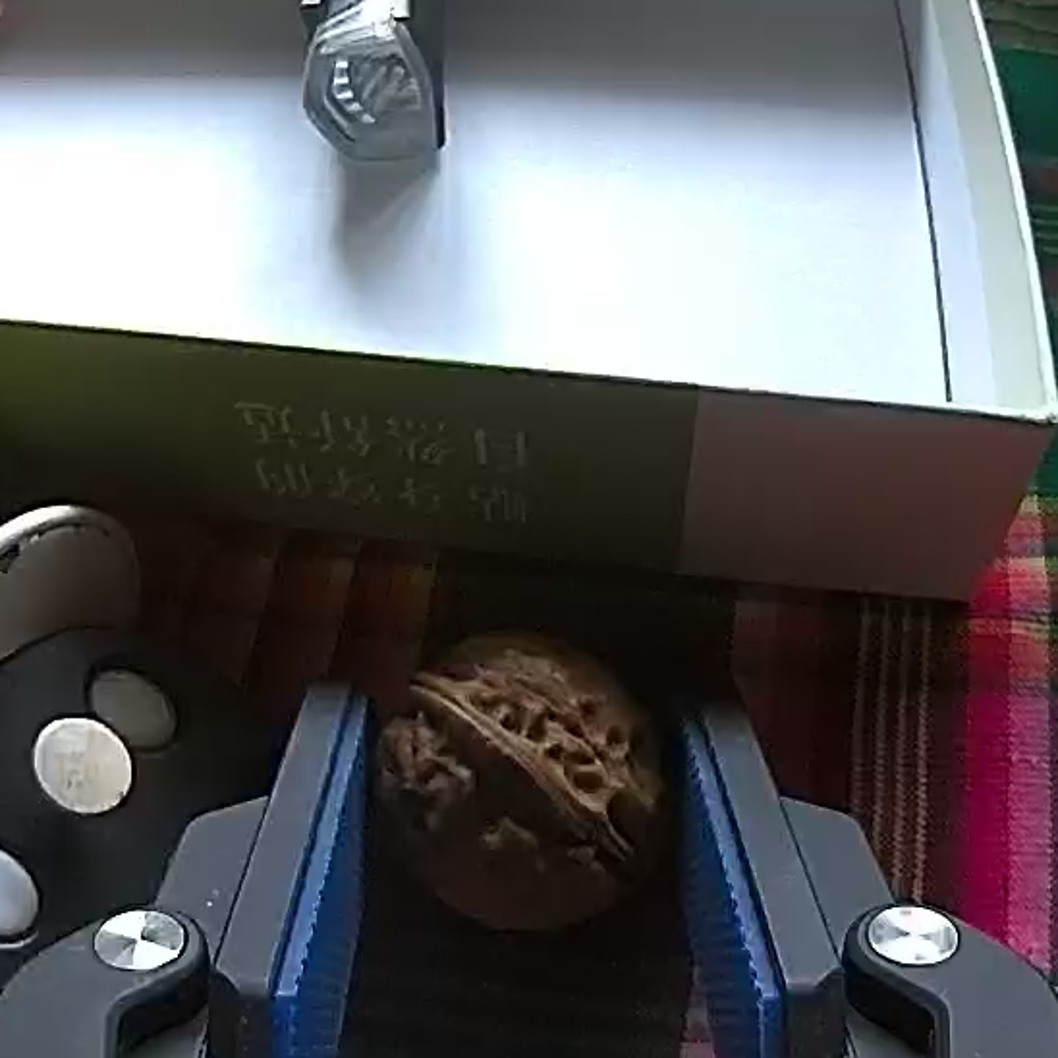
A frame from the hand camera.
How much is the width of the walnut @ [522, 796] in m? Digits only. 0.028
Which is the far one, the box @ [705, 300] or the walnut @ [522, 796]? box
